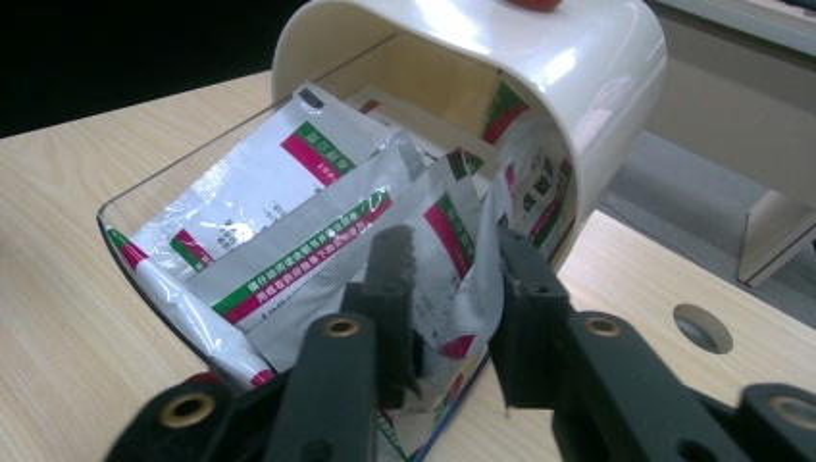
**Estimate the width of the thin packet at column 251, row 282: is it below 3 centimetres?
(A) No (B) Yes**
(B) Yes

**Judging by the image, which way, down or up, should the dispenser box at column 505, row 43 go to reach the thin packet?
(A) up (B) down**
(B) down

**right or left: where does the thin packet have to go to get to the dispenser box at column 505, row 43?
(A) left (B) right**
(B) right

